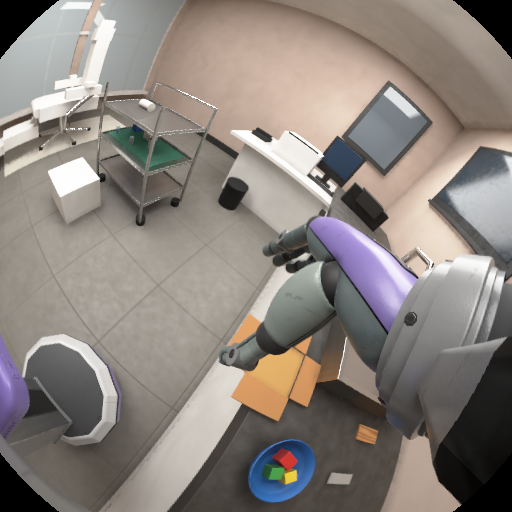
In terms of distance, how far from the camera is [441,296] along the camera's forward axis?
31mm

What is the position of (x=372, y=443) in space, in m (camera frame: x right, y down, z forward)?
(0.418, 0.672, 0.370)

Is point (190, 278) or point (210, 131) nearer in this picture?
point (190, 278)

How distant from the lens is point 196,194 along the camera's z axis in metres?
2.06

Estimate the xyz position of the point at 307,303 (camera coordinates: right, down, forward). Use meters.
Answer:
(0.022, 0.020, 0.079)

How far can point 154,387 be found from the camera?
86.7 centimetres

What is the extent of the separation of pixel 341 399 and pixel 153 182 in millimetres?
1968

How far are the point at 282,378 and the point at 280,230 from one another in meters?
2.04

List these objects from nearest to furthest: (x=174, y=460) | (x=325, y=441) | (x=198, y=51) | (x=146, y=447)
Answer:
(x=325, y=441) < (x=174, y=460) < (x=146, y=447) < (x=198, y=51)

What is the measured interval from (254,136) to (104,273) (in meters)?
2.06

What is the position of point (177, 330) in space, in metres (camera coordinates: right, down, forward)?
(-0.525, 0.498, 1.166)

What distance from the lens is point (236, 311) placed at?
1.48m

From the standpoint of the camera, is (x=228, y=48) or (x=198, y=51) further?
(x=198, y=51)

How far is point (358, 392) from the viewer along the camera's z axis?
0.40 meters

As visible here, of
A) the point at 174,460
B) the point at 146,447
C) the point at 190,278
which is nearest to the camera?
the point at 174,460

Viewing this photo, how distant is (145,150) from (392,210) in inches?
120.26

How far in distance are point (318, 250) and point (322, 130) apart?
2976mm

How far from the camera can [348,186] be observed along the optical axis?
2566 millimetres

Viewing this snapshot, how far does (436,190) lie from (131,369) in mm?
3200

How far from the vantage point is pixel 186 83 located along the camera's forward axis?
2540 mm

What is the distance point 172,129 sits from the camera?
105.8 cm

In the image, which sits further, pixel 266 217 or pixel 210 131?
pixel 210 131

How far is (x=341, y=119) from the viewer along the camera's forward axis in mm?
2069
